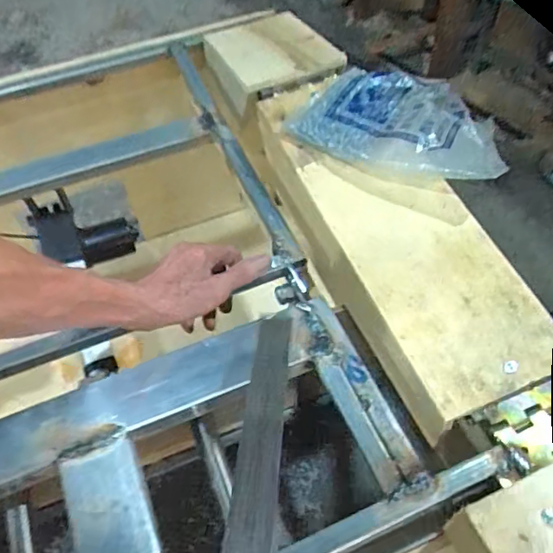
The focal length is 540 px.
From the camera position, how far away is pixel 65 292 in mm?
409

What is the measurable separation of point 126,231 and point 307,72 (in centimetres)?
32.7

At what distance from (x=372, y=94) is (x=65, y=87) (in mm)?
481

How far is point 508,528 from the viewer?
406mm

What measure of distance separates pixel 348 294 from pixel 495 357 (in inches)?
7.00

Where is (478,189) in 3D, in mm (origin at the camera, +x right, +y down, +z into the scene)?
(423, -182, 1133)

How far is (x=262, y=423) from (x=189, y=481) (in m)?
0.525

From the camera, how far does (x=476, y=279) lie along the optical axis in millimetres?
514

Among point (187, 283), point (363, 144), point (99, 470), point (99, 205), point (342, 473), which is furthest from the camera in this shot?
point (99, 205)

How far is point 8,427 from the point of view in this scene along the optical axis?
48.2cm

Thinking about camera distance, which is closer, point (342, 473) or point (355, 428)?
point (355, 428)

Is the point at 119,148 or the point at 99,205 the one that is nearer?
the point at 119,148

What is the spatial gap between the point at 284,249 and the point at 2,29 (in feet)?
6.304

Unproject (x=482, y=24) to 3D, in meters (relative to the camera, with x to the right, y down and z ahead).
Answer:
(0.448, -0.548, 1.179)

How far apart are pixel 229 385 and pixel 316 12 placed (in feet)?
4.237

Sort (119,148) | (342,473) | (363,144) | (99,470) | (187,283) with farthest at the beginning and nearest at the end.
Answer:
(342,473), (119,148), (363,144), (187,283), (99,470)

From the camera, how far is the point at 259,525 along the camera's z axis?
40.3cm

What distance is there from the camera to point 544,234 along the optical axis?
109.4cm

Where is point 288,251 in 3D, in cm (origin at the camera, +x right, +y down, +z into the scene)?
(1.3, -2.7, 58.9)

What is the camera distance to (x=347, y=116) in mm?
604

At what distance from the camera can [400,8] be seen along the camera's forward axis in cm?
129.0

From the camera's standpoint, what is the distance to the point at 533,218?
1.107 m

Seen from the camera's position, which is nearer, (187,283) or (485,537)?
(485,537)
